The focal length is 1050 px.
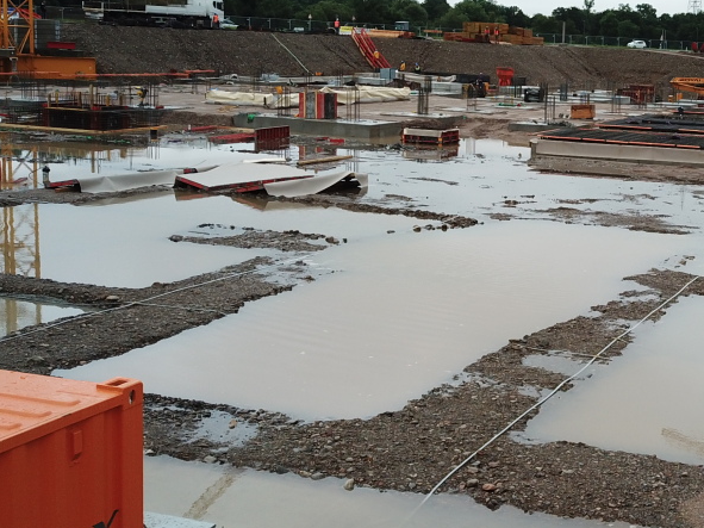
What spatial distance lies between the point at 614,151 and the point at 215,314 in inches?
920

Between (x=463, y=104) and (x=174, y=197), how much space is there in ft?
119

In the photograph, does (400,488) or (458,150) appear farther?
(458,150)

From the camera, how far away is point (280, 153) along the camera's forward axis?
109ft

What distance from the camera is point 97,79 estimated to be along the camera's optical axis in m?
55.1

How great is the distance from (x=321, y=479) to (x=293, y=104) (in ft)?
127

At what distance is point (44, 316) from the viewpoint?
13636 mm

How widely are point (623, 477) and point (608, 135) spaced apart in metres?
30.1

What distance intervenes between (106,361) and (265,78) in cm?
5344

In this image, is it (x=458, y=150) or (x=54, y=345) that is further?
(x=458, y=150)

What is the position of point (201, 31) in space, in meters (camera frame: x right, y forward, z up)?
(-10.02, 70.06, 15.54)

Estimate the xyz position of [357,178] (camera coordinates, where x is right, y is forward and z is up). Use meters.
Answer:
(0.15, 25.84, 2.12)

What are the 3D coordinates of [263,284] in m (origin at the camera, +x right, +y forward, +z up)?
(-1.30, 15.52, -0.30)

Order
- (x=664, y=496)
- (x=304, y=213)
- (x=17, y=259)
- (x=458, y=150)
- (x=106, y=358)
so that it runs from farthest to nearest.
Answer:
(x=458, y=150), (x=304, y=213), (x=17, y=259), (x=106, y=358), (x=664, y=496)

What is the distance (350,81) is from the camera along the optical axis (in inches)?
2583

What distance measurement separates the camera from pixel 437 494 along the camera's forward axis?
8.62 metres

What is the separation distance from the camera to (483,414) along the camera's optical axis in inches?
408

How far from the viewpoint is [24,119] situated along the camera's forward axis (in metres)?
39.6

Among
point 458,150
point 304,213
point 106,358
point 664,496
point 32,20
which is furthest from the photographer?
point 32,20

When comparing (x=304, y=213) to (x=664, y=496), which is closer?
(x=664, y=496)

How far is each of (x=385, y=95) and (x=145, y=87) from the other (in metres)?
12.7

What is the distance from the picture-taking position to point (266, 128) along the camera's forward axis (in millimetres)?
37713

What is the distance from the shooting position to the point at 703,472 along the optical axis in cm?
901
